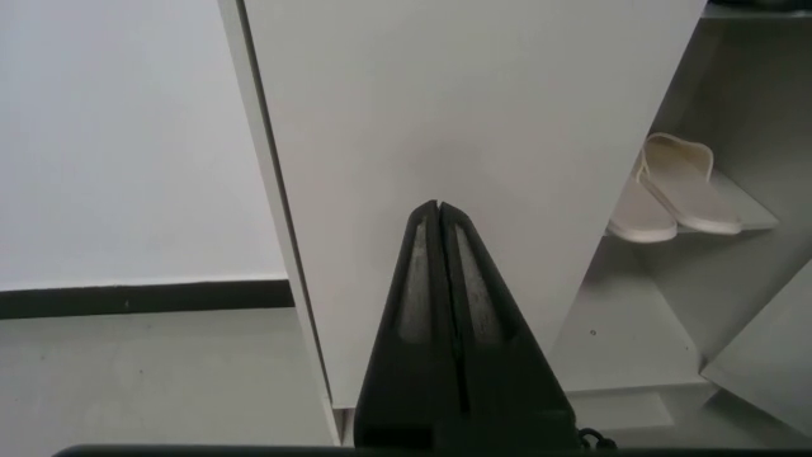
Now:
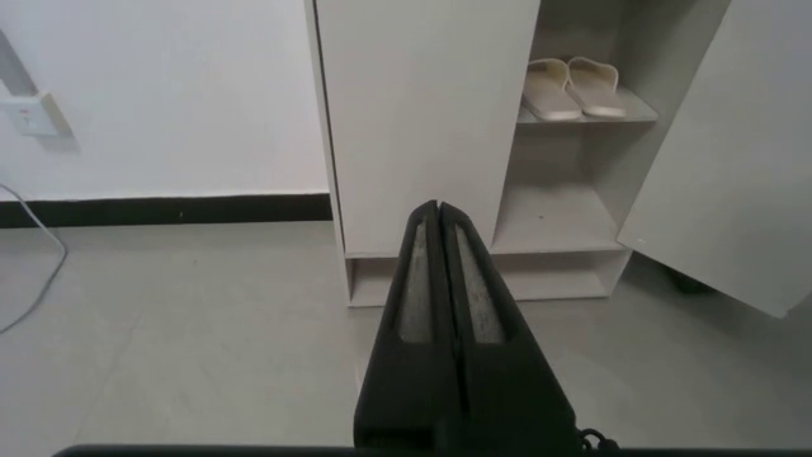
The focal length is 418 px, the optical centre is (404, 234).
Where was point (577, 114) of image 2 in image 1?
[673, 232]
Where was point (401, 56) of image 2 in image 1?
[414, 181]
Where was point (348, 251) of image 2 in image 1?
[335, 401]
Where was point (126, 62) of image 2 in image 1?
[25, 130]
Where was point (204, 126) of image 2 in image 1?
[144, 205]
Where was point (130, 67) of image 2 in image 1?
[31, 136]
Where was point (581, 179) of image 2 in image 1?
[638, 269]
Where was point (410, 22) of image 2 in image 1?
[431, 131]
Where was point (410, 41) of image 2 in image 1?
[430, 159]
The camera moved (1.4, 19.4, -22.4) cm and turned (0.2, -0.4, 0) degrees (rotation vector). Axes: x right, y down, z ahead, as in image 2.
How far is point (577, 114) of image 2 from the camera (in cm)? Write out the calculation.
Same point in image 1: (673, 232)
Lens distortion: small
Corrected for the turn = (673, 232) rotated by (-0.2, 0.4, 0) degrees = (677, 233)
Disparity in y = 233 - 114 = 119 px
Pixels from centre = 233 - 234 = -1 px
Depth = (focal length * move down - pixels from centre * move ahead) / disparity = (418 * 19.4 - (-1) * (-22.4)) / 119 = (8109.2 - 22.4) / 119 = 8086.8 / 119 = 68.0 cm
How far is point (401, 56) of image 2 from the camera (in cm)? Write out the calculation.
Same point in image 1: (414, 181)
Lens distortion: small
Corrected for the turn = (414, 181) rotated by (-0.2, 0.4, 0) degrees = (417, 182)
Disparity in y = 182 - 56 = 126 px
Pixels from centre = 182 - 234 = -52 px
Depth = (focal length * move down - pixels from centre * move ahead) / disparity = (418 * 19.4 - (-52) * (-22.4)) / 126 = (8109.2 - 1164.8) / 126 = 6944.4 / 126 = 55.1 cm
